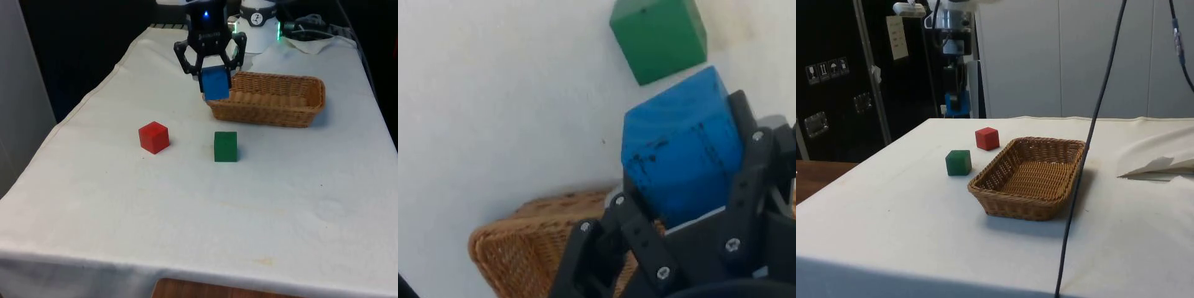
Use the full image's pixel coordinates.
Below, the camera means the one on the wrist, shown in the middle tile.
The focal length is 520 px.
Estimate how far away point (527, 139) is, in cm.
46.1
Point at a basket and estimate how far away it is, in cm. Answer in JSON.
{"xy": [521, 261], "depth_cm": 51.7}
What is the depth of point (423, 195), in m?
0.518
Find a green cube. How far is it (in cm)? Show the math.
Location: (660, 36)
Endpoints: (620, 47), (700, 16)
Apparent size = √((700 − 620)² + (47 − 16)²) = 86 px
Real size ≈ 6.1 cm
Distance from the camera = focal length × real size ÷ apparent size = 520 × 6.1 ÷ 86 = 36.9 cm
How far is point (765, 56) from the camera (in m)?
0.392
